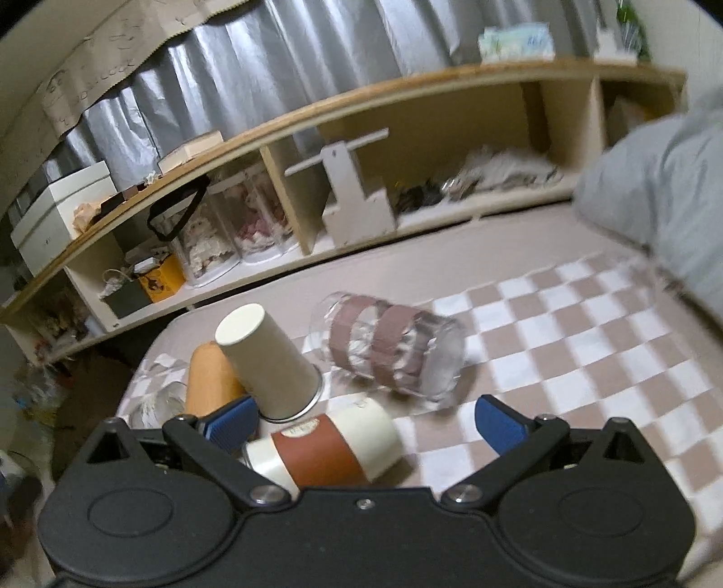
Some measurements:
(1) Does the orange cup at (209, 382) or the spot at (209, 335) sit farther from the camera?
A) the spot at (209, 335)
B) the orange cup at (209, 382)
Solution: A)
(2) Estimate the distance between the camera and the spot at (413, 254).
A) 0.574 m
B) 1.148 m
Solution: A)
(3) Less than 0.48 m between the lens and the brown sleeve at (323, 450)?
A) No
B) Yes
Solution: B)
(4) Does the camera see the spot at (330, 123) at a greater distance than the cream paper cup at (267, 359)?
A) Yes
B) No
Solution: A)
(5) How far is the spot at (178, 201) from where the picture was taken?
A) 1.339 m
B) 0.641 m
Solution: B)
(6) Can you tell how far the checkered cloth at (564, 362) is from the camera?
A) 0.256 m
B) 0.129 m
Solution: A)
